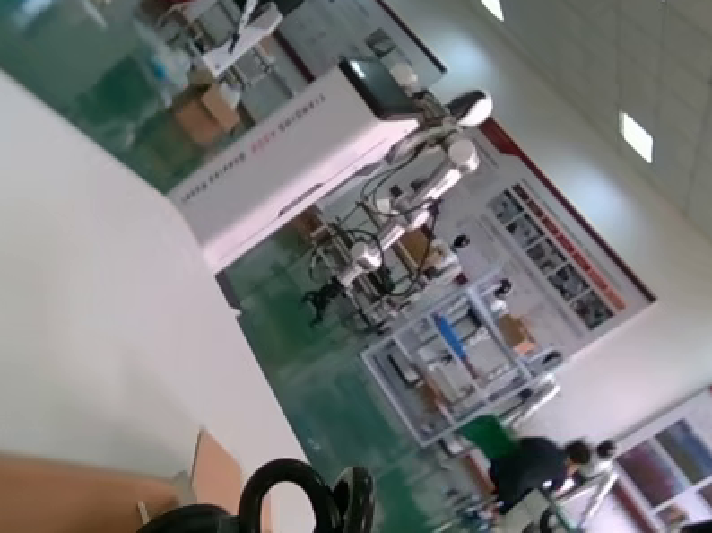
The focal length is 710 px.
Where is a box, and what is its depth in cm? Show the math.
Pixel: (203, 113)
Opposite edges: (183, 129), (223, 99)
Apparent size = √((223 − 183)² + (129 − 99)²) = 50 px
True size ≈ 37.4 cm
Distance = focal length × true size ÷ apparent size = 710 × 37.4 ÷ 50 = 531.1 cm
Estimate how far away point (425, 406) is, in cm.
617.9
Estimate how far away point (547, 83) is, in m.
7.37
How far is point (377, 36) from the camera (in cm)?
709.3
